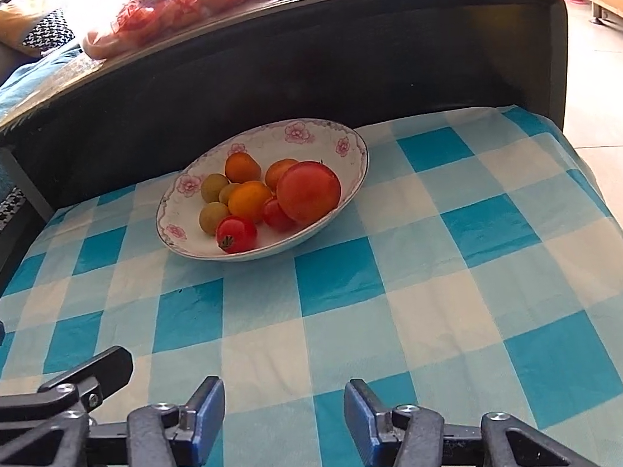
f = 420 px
Prompt: At a 5.3 cm opening, is the small red tomato at <237, 234> too wide for the gripper fingers?
Response: No

Prompt: To reach the floral white plate at <329, 143>, which vertical direction in the picture must the small red tomato at <237, 234> travel?
Response: Up

